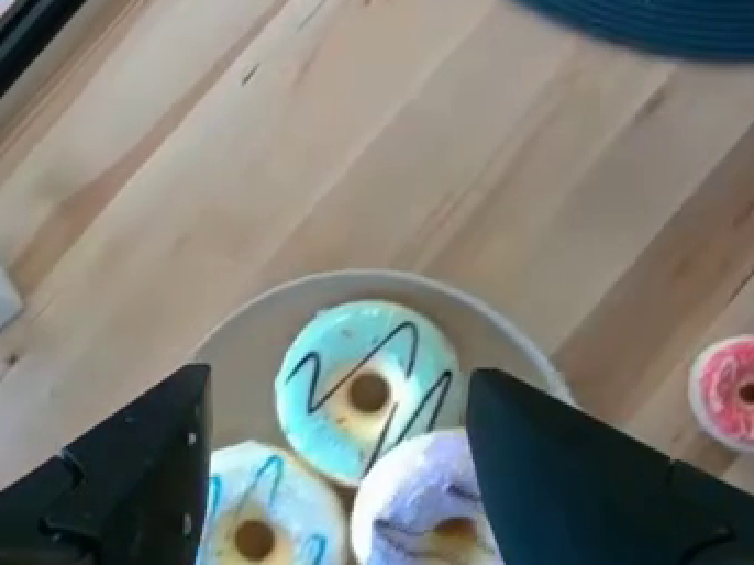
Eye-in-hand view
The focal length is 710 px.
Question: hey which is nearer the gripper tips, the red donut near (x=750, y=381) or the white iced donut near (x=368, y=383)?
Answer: The white iced donut

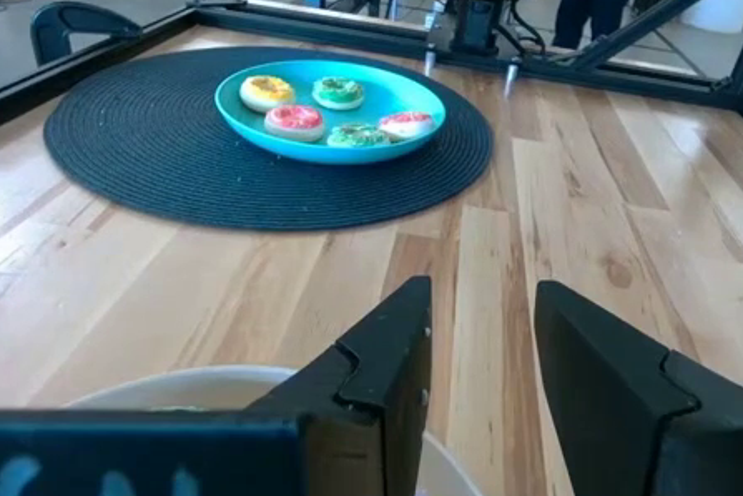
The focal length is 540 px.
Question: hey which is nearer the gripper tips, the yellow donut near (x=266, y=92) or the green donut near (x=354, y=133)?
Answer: The green donut

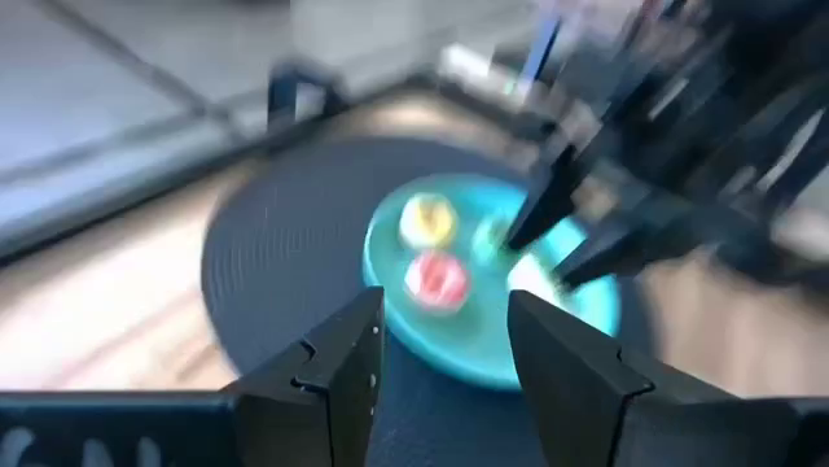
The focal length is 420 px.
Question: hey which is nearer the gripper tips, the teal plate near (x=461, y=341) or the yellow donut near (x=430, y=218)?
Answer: The teal plate

